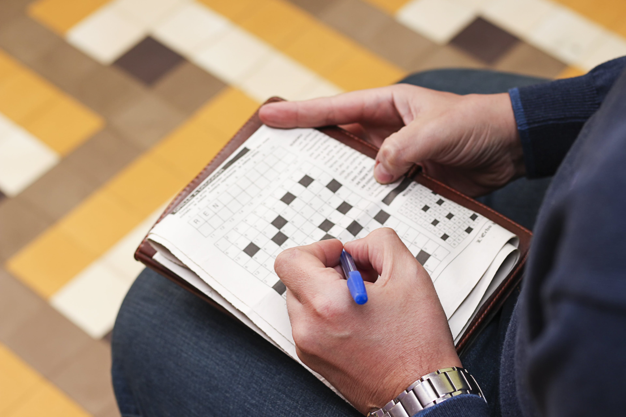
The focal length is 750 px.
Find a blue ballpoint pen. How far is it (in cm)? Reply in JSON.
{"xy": [353, 279], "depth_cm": 48.0}
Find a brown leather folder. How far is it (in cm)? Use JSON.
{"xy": [366, 150], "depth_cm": 59.7}
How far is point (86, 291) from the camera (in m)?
0.893
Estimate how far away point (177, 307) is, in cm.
58.7
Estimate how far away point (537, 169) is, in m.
0.622
